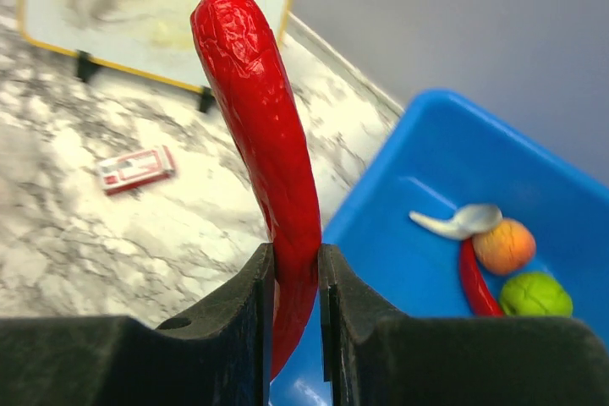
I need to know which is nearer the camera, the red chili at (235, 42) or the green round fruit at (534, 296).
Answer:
The red chili
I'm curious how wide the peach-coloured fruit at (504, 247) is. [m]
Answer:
Roughly 0.063 m
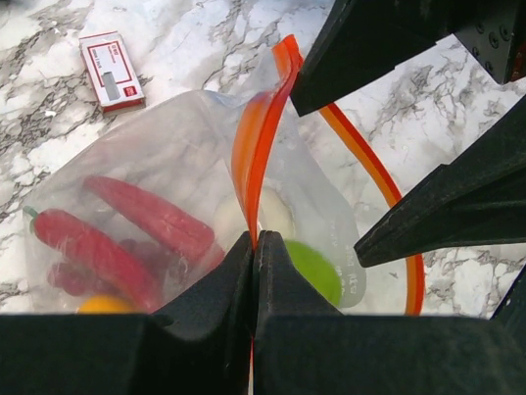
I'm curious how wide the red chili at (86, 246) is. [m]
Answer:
Roughly 0.024 m
